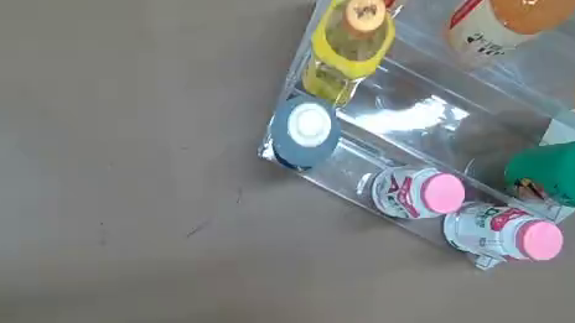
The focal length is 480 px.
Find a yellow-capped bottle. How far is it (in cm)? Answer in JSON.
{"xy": [355, 32], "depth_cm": 34.7}
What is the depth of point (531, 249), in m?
0.465
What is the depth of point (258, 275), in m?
0.664
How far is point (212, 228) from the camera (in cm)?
65.9
